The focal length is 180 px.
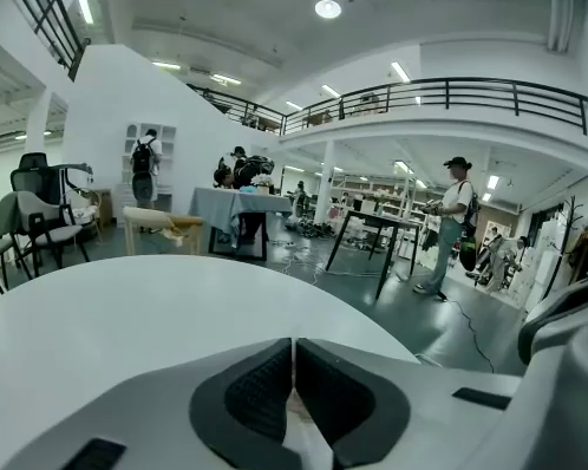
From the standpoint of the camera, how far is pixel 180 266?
0.244m

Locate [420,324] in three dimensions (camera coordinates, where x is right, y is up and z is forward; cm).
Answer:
(115.2, -78.4, 130.3)

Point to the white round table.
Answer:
(92, 319)

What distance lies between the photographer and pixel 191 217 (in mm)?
551

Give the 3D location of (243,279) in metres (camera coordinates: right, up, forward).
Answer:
(-0.076, -0.067, 0.259)

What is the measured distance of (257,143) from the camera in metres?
5.958

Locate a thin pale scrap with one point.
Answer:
[296,402]

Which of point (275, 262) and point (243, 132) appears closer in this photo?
point (275, 262)

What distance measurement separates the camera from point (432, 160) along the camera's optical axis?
4.221 meters

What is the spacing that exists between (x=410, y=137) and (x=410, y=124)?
0.298 meters

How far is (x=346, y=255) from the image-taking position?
120.45 inches

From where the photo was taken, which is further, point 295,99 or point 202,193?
point 295,99

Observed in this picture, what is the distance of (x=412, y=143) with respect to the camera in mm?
3606

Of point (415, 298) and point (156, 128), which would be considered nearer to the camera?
point (415, 298)

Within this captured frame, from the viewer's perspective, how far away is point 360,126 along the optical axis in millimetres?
4042

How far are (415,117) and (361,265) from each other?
10.592 feet

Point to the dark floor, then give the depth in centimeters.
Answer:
(433, 319), 139.9 centimeters

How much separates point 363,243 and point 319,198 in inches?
74.62

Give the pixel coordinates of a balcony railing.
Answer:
(445,96)

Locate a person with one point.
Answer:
(452, 230)

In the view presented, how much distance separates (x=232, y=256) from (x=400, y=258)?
3.519 meters

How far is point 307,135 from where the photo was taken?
17.912 ft
